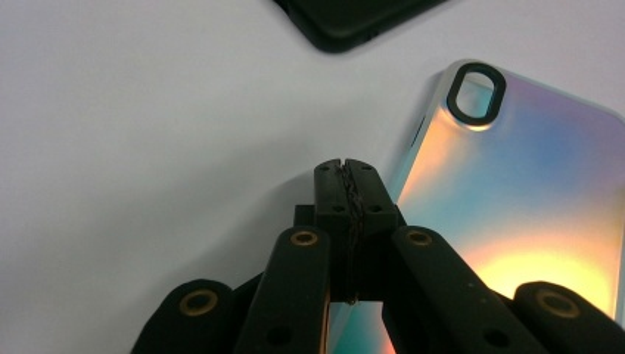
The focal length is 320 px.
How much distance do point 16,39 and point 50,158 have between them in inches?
2.35

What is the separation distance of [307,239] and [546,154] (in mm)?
98

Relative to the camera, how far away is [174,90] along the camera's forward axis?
124 millimetres

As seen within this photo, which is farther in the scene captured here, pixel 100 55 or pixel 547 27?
pixel 547 27

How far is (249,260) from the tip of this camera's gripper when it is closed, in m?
0.038

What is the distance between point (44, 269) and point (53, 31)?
3.86 inches

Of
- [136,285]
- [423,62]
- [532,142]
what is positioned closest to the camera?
[136,285]

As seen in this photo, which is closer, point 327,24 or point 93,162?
point 93,162

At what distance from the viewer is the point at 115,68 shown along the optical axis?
12.6cm

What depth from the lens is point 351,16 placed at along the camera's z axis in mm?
134

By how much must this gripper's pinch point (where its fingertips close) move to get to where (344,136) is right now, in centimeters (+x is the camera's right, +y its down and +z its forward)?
(0.2, -2.2, 0.9)

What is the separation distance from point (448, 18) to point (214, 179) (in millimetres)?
132

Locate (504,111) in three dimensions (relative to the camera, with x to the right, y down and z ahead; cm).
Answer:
(8.0, -2.7, 13.2)

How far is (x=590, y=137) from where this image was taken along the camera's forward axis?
123 millimetres

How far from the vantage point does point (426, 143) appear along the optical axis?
123 millimetres

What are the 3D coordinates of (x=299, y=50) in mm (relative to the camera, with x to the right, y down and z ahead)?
(-5, -54, 137)

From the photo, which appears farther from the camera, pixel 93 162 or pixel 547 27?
pixel 547 27

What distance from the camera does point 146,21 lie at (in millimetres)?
137

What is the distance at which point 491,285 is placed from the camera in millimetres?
96

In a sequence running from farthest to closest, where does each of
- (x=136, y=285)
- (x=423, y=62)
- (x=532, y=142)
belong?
(x=423, y=62)
(x=532, y=142)
(x=136, y=285)

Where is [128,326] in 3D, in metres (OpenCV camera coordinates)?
(-0.052, 0.043, 0.090)

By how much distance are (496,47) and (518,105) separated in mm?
33

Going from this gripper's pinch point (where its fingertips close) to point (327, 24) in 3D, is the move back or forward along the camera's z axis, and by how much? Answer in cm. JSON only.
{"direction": "forward", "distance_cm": 1.9}

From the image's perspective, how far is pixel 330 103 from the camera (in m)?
0.127

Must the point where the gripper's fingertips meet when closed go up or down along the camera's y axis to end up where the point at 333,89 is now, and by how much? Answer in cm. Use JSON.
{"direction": "up", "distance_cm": 4.2}

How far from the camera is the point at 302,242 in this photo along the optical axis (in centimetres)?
6.8
